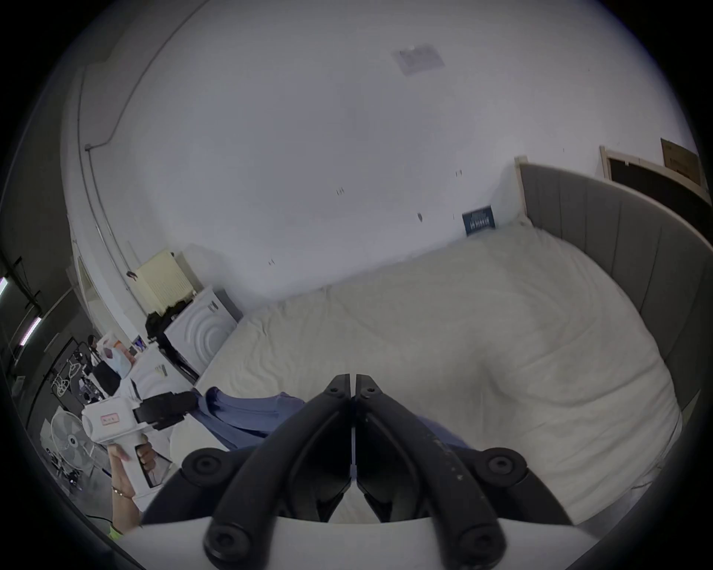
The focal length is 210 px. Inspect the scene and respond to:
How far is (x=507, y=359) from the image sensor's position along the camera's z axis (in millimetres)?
414

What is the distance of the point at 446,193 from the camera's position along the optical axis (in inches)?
37.72

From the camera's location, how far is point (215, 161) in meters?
1.00

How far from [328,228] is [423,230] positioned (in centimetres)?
53.1

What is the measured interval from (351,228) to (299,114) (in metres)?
0.70

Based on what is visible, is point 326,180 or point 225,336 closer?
point 326,180

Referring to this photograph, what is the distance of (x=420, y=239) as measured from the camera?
44.04 inches

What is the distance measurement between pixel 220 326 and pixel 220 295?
36.7 centimetres

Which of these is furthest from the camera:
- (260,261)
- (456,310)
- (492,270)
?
(260,261)

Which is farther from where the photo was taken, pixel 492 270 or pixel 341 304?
pixel 341 304

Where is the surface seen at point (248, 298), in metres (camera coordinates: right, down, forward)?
(-0.894, 0.109, 1.587)

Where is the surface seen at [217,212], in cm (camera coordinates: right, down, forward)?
(-96.7, -51.0, 120.4)

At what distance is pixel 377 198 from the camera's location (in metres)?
1.04

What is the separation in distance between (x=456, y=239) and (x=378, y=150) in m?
0.63

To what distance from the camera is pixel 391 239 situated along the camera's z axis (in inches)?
45.15

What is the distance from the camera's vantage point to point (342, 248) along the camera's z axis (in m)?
1.22

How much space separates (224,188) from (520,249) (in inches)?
65.83

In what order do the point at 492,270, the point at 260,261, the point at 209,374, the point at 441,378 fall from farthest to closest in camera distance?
the point at 260,261 > the point at 209,374 > the point at 492,270 > the point at 441,378

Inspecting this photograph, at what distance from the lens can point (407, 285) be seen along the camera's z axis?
2.941 ft

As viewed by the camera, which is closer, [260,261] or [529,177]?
[529,177]

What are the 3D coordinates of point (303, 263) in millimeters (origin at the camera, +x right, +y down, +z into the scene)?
(-339, -141, 1317)

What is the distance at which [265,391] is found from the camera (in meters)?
0.69

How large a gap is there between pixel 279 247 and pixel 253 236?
0.20 meters
